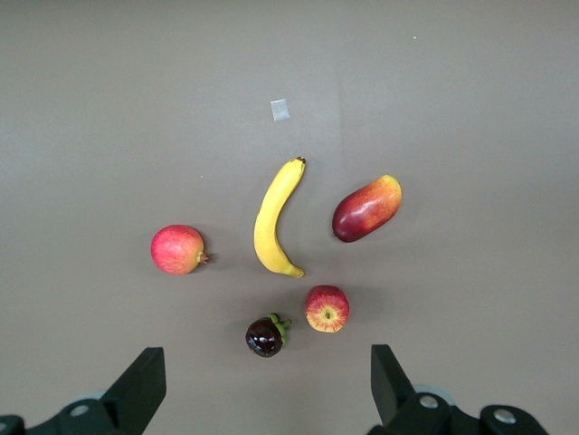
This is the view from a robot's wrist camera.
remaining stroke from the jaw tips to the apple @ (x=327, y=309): 34.5 cm
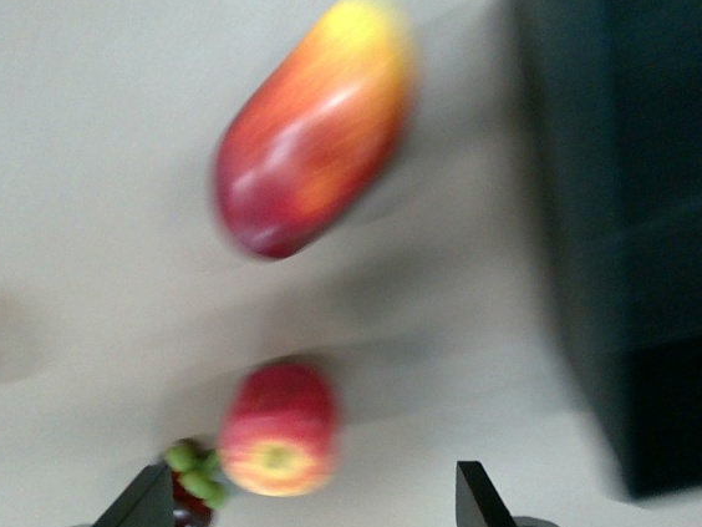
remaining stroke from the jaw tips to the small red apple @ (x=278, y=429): 9.1 cm
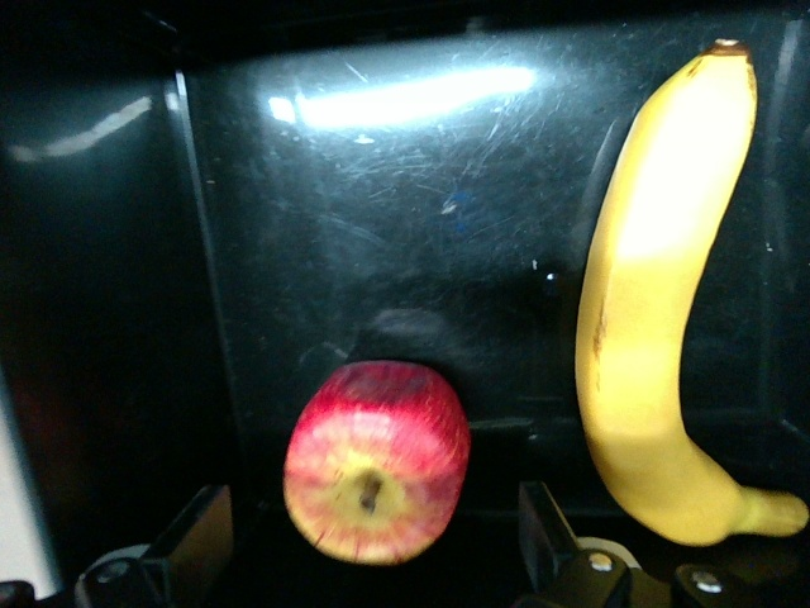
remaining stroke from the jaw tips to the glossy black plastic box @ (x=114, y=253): 0.8 cm
